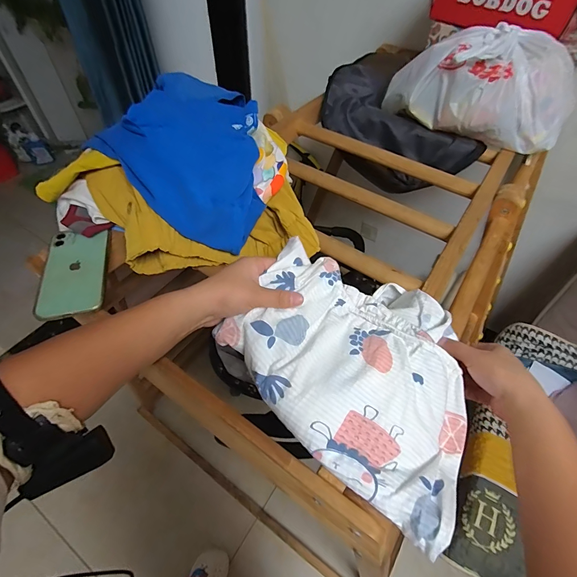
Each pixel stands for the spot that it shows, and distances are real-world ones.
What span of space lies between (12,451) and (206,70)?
1.103m

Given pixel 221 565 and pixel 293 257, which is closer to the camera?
pixel 293 257

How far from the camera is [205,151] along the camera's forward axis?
1.462 ft

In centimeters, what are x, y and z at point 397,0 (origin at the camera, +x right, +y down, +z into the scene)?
(37.1, -98.0, 113.6)

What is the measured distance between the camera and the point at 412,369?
1.181 ft

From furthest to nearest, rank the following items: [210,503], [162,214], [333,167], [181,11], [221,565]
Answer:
[333,167]
[210,503]
[221,565]
[181,11]
[162,214]

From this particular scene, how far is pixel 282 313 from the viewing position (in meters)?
0.361

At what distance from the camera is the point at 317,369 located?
1.137 ft

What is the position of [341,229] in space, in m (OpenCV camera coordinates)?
(0.194, -0.214, 1.217)

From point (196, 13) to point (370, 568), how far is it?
1.790 meters

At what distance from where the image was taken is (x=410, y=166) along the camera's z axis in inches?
25.64

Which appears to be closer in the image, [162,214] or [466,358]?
[466,358]

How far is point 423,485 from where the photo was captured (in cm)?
29.8

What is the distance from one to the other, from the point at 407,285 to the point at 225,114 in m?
0.365

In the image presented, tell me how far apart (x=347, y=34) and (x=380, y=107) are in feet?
2.149

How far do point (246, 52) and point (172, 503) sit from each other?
5.193 feet

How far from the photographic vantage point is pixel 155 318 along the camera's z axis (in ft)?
1.048

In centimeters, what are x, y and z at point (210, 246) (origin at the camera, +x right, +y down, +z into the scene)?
(-10.4, -5.7, 44.9)

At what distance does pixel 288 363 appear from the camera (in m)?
0.346

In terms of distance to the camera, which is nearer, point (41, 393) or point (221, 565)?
point (41, 393)

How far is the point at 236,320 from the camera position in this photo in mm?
360

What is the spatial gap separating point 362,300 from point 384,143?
0.505 metres

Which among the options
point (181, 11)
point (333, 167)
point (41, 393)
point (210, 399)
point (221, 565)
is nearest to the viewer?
point (41, 393)
